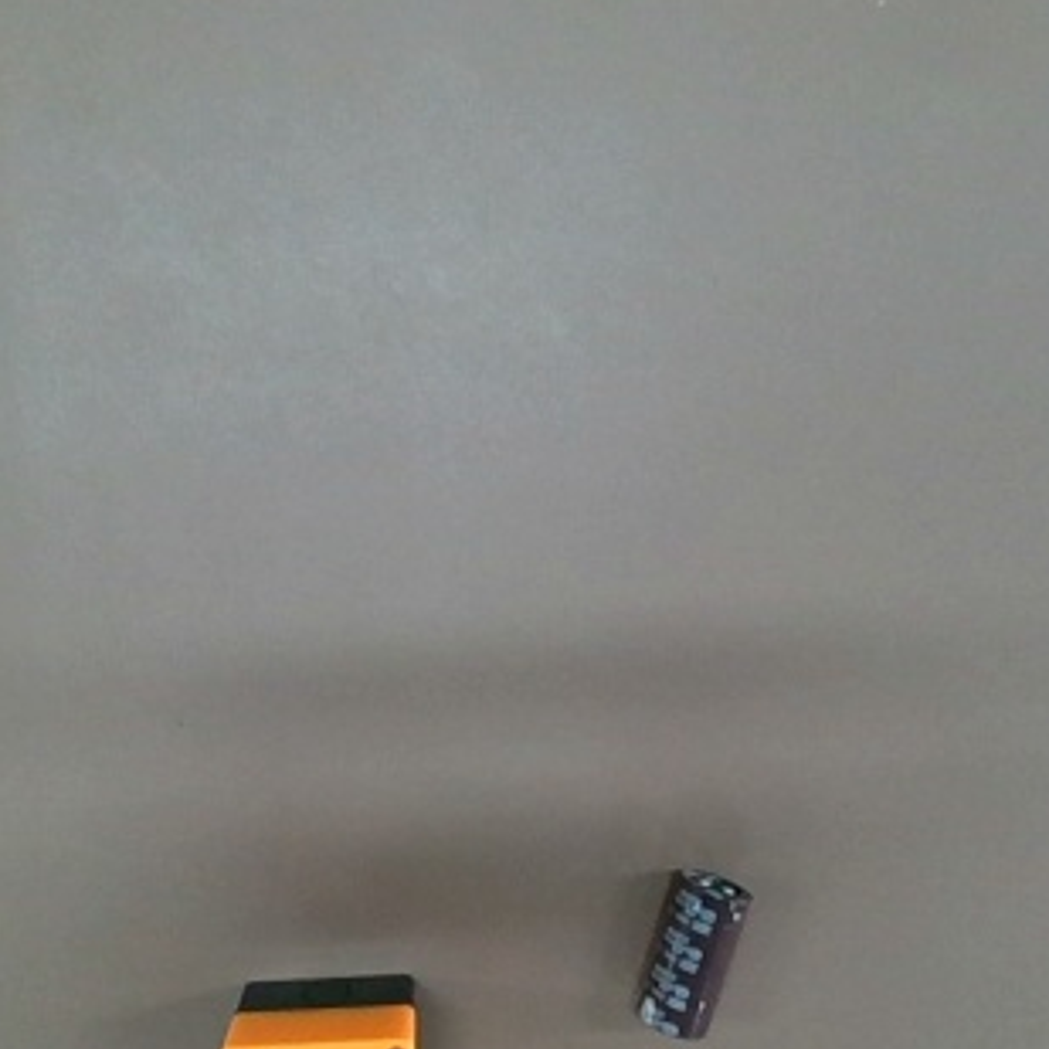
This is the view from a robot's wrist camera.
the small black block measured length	6.9 centimeters
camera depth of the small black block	52.4 centimeters
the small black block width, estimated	3.2 centimeters
